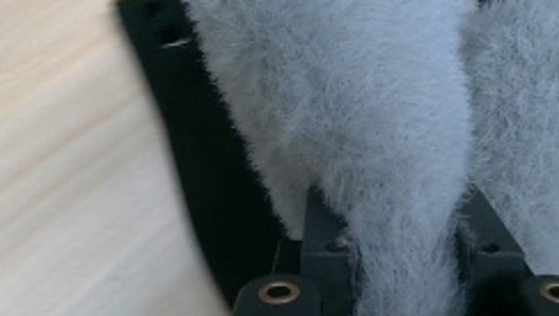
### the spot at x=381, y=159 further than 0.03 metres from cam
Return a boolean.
true

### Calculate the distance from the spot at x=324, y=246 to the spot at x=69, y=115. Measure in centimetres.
About 19.3 centimetres.

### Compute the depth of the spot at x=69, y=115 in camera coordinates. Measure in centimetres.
Estimated at 24.1 centimetres.

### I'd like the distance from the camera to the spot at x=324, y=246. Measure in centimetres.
8.0 centimetres from the camera.

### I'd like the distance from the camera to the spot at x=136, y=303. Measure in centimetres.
It's about 20.5 centimetres away.

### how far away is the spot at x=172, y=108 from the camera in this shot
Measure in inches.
Its depth is about 9.3 inches.

